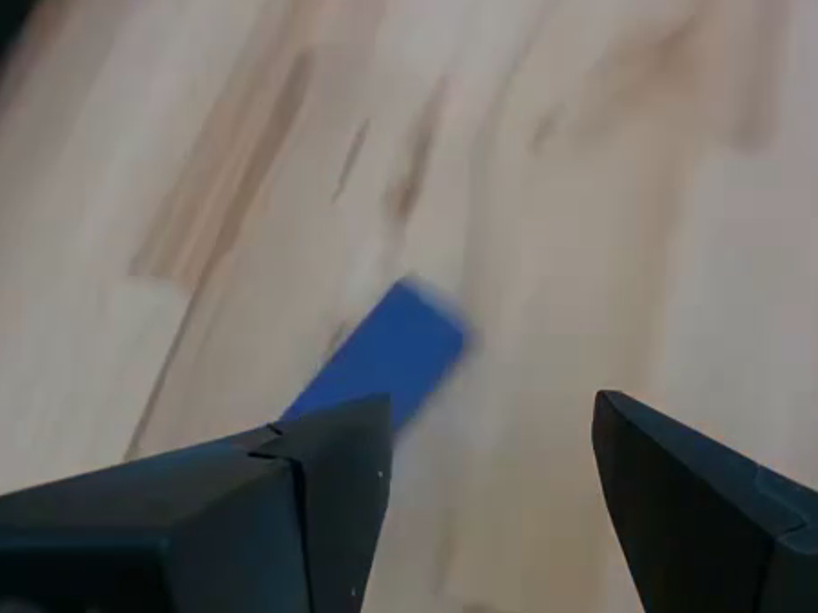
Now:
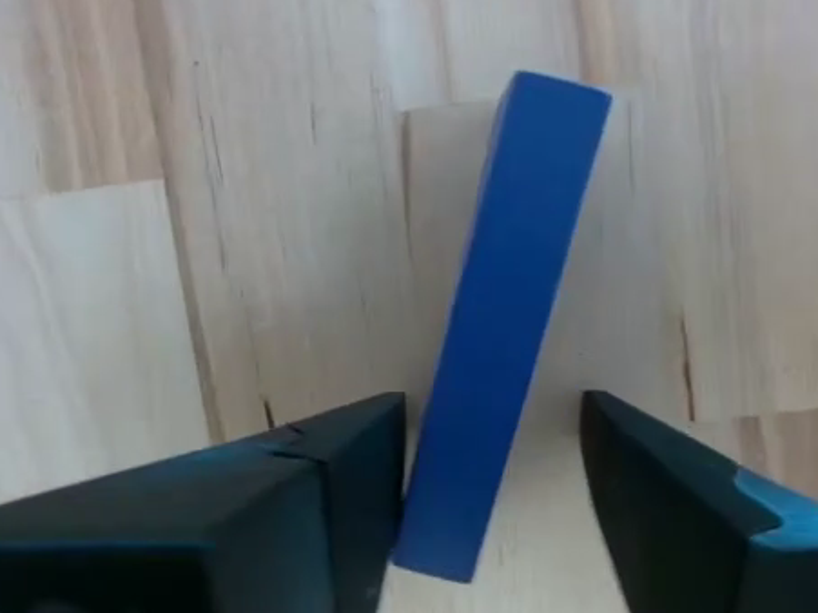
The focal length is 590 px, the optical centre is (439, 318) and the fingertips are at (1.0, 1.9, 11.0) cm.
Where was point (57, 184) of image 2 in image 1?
[135, 268]
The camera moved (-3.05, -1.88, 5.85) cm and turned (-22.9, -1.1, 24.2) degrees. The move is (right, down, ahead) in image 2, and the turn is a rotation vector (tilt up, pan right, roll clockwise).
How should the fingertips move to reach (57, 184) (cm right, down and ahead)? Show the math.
Same point in image 1: (135, 268)
Lens distortion: small
Corrected for the turn = (135, 268) rotated by (22.9, 1.1, -24.2) degrees = (83, 162)
Shift in x = 83 - 57 = 26 px
Pixels from centre = 83 - 439 = -356 px
Depth = (focal length * move right - pixels from centre * move ahead) / shift = (590 * (-3.05) - (-356) * 5.85) / 26 = (-1799.5 - (-2082.6)) / 26 = 283.1 / 26 = 10.9 cm
Right of the camera = (x - centre x) * depth / focal length = (57 - 439) * 10.9 / 590 = -7.1 cm
Down from the camera = (y - centre y) * depth / focal length = (184 - 318) * 10.9 / 590 = -2.5 cm
Offset = (right, down, depth) - fingertips = (-7.1, -2.5, 10.9) - (1.0, 1.9, 11.0) = (-8.1, -4.4, -0.1) cm
Between the fingers? no
